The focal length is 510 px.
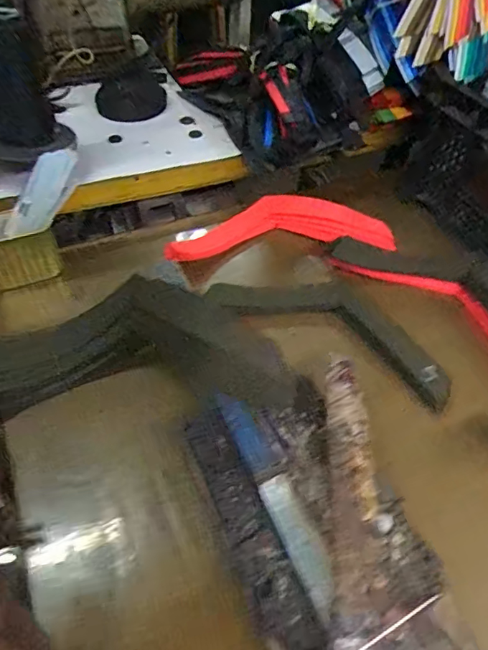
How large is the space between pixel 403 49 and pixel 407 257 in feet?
0.911

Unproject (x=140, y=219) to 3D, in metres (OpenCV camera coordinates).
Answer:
(-0.171, -0.173, 0.833)

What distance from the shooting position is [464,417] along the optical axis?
555 mm

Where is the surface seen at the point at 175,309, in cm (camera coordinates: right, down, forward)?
(-7.7, -1.7, 56.4)

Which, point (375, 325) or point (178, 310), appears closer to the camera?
point (178, 310)

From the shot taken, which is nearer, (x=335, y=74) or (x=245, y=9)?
(x=335, y=74)

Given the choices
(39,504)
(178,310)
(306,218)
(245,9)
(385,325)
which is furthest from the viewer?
(245,9)

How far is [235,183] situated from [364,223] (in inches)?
9.05

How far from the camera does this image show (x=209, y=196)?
2.838 feet

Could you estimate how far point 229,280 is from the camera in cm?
69.7

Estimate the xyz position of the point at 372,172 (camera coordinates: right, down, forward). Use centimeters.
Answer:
(21.7, -25.7, 85.1)

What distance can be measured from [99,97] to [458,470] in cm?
77.3

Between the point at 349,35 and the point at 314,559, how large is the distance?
28.60 inches

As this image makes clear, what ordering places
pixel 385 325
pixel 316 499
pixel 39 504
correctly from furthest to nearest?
pixel 385 325
pixel 39 504
pixel 316 499

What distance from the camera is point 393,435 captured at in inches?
21.84

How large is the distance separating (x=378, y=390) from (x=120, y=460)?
298 millimetres

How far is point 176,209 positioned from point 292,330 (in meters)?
0.355

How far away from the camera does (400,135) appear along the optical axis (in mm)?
830

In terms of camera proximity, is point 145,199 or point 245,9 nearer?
point 145,199

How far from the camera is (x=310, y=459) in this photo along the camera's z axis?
0.473 meters

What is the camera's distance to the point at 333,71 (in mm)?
796

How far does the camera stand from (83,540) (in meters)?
0.475

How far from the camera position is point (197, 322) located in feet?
1.850
